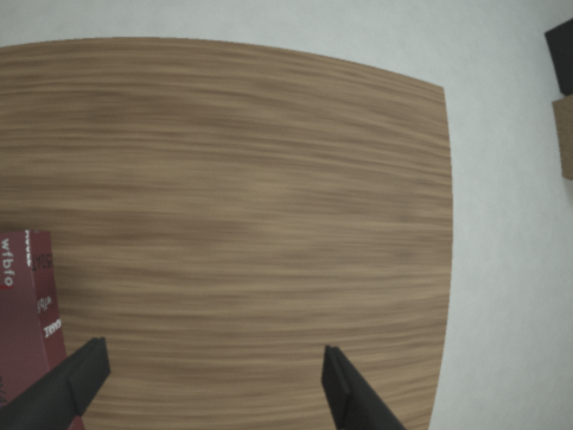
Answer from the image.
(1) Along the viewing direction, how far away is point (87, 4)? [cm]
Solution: ~75.3 cm
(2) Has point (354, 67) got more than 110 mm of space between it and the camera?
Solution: yes
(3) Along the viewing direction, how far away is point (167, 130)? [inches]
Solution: ~8.4 in
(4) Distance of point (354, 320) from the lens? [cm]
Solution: ~24.1 cm
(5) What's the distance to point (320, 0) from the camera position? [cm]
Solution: ~95.9 cm
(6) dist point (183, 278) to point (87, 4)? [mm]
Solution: ~1008 mm
